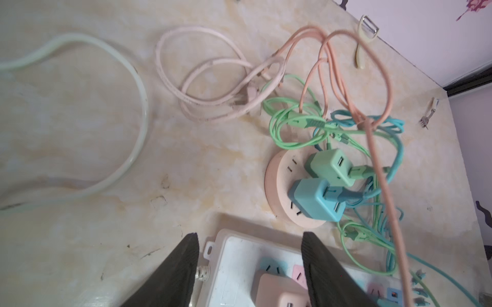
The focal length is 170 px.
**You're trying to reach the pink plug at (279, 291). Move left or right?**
right

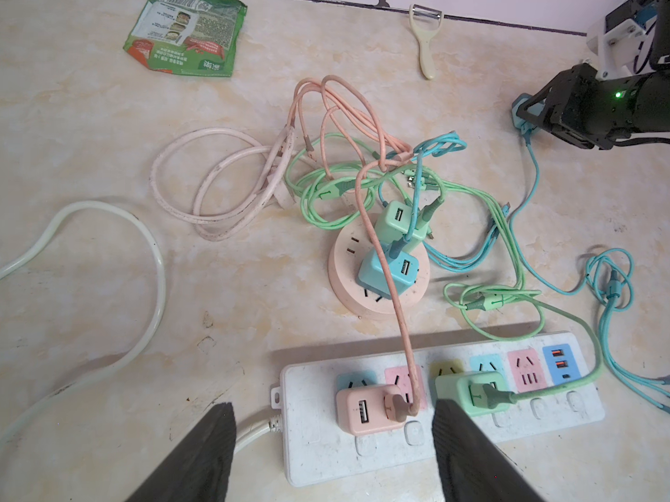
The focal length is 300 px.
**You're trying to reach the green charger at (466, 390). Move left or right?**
right

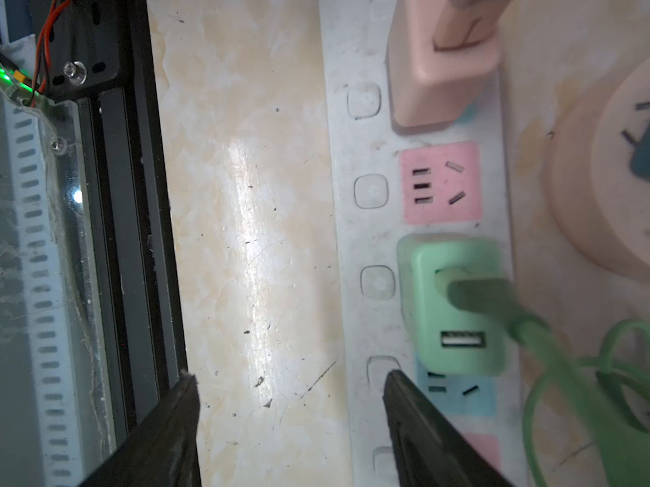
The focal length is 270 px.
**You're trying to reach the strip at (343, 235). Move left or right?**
right

